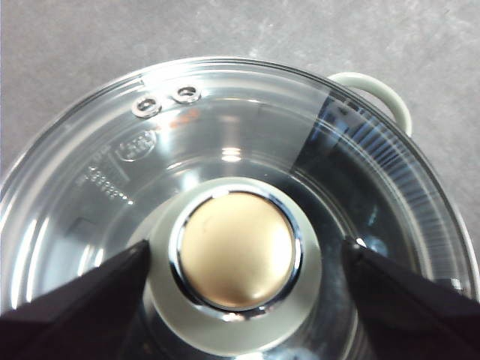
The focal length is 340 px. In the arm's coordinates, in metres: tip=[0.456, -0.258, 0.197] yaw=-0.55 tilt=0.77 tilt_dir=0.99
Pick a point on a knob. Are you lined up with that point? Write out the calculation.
Knob: pixel (238, 251)
Where the gripper would land, going straight down: (245, 249)
Offset right in the picture ≈ -0.003 m
Offset up in the picture ≈ -0.004 m
Picture right, in the arm's axes = (cos(yaw), sin(yaw)) = (cos(-0.55), sin(-0.55)) = (0.853, -0.523)
Picture up, in the arm's axes = (-sin(yaw), cos(yaw)) = (0.523, 0.853)
Move = offset right × picture right + offset up × picture up = -0.003 × (0.853, -0.523) + (-0.004) × (0.523, 0.853) = (-0.005, -0.002) m
Target = tip + move = (0.456, -0.258) + (-0.005, -0.002) = (0.451, -0.260) m
Length of the move = √((-0.005)² + (-0.002)²) = 0.005 m
Lined up (within 0.02 m)? 0.005 < 0.02, so yes
